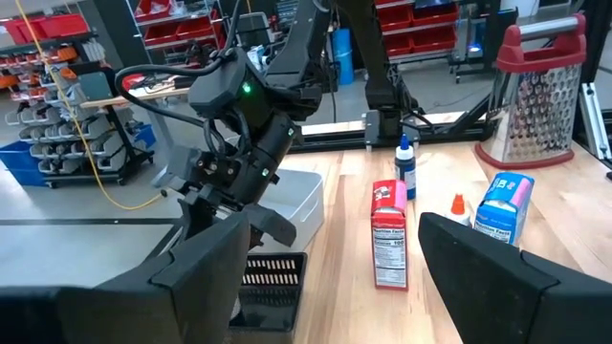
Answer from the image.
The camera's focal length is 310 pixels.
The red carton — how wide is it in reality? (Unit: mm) 38 mm
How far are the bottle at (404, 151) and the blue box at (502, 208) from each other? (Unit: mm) 217 mm
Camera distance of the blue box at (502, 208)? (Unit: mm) 311 mm
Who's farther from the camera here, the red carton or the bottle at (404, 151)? the bottle
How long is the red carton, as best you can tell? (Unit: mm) 138 mm
